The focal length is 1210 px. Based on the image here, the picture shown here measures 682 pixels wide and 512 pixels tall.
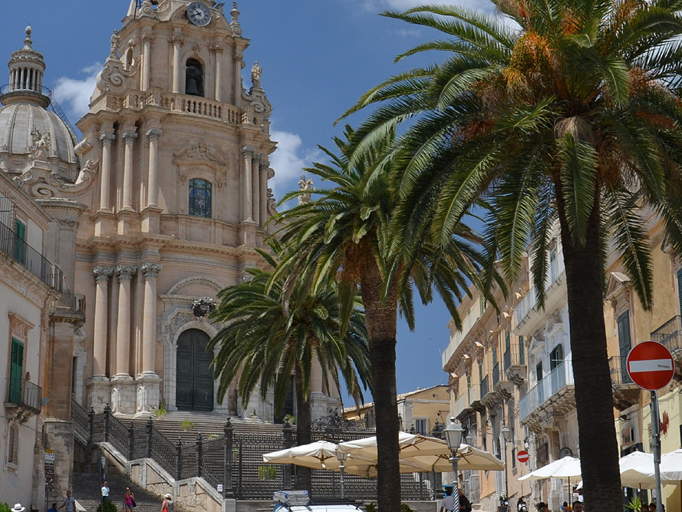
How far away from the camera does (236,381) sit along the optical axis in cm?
5766

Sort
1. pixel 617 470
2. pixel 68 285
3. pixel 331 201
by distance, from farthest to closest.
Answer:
pixel 68 285 → pixel 331 201 → pixel 617 470

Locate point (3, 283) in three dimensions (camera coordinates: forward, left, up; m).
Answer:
(38.27, 10.49, -0.85)

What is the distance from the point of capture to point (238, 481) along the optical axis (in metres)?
40.6

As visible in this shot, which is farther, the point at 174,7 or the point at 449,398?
the point at 449,398

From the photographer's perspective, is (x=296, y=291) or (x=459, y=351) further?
(x=459, y=351)

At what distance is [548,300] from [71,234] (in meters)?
17.8

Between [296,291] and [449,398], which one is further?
[449,398]

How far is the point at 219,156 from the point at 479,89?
4307 cm

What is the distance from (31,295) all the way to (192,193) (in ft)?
57.3

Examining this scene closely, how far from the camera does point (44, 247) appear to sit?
4286cm

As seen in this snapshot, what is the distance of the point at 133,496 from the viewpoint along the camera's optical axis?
42437mm

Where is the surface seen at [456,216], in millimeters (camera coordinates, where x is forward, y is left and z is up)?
(15341, -1477, 509)

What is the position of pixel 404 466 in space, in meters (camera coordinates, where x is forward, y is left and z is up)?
(33.44, -1.76, -5.79)

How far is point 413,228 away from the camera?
16.1 m

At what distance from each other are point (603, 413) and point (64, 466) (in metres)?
30.2

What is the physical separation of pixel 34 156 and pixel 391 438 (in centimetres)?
3706

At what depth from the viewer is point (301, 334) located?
1332 inches

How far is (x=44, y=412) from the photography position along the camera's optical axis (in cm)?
4233

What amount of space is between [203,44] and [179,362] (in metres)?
16.1

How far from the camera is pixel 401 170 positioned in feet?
53.8

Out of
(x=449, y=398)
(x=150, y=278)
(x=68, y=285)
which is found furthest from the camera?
(x=449, y=398)

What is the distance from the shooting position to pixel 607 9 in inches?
612
